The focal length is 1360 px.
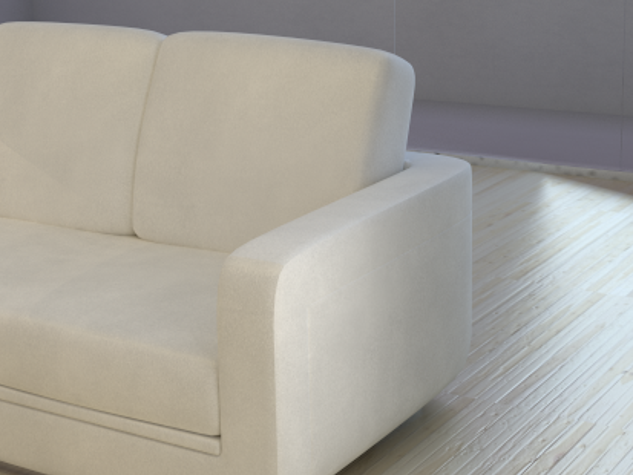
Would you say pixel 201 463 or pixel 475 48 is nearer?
pixel 201 463

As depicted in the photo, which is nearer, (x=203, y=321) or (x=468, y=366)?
(x=203, y=321)

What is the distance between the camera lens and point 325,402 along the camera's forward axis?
102 inches

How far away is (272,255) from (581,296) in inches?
68.6

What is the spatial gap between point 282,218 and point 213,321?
42 centimetres

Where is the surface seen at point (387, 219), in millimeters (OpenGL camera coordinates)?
(140, 36, -2717)

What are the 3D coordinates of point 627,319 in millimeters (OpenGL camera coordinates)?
(850, -222, -3764)

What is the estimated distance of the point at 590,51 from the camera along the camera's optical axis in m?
5.29

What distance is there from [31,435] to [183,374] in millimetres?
451

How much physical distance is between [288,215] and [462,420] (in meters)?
0.62

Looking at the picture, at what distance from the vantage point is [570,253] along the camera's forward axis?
4.38 meters

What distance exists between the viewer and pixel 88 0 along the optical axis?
7.97 meters

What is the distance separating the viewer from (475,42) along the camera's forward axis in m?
5.53

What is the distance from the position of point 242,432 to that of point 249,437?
14 millimetres

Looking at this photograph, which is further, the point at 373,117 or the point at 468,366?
the point at 468,366

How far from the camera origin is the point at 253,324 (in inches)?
95.5

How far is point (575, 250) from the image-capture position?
4.41 m

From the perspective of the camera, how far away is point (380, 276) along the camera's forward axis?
2.72 metres

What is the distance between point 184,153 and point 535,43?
2.61 metres

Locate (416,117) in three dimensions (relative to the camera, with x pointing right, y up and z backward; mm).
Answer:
(422, 511, -5759)

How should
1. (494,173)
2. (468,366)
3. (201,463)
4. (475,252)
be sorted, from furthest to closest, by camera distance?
(494,173), (475,252), (468,366), (201,463)

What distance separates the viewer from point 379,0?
696cm

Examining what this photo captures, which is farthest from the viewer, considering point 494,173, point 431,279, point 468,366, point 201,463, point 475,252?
point 494,173
